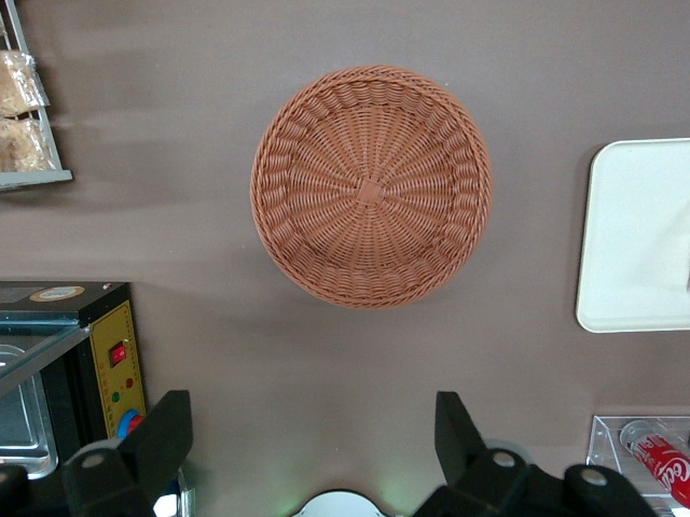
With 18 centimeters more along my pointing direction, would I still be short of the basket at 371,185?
Yep

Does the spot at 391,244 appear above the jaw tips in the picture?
Yep

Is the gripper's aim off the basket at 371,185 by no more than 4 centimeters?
Nope

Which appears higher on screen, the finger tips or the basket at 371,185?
The basket at 371,185

